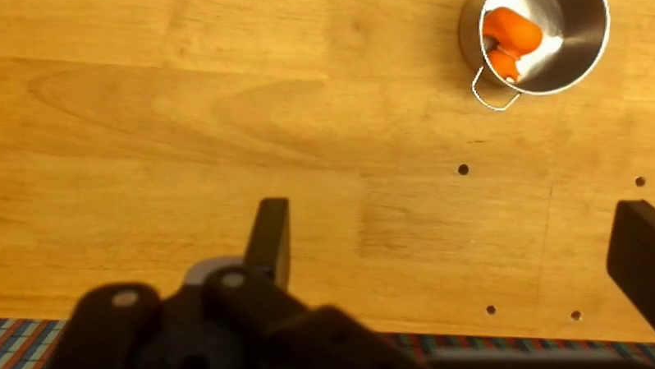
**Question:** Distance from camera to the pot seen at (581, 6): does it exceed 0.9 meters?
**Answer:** No.

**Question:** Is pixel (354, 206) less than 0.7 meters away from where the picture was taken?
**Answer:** Yes.

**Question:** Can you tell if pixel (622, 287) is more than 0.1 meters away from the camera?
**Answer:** Yes.

